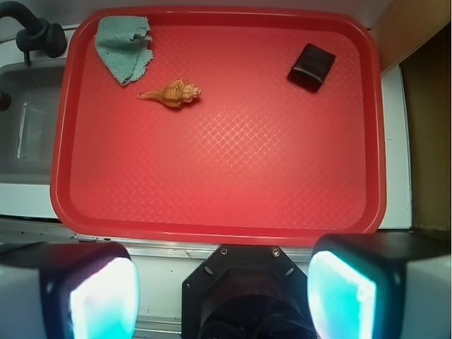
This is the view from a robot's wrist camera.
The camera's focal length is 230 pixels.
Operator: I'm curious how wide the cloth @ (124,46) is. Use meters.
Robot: about 0.073 meters
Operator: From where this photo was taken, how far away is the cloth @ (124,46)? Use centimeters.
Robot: about 30.2 centimeters
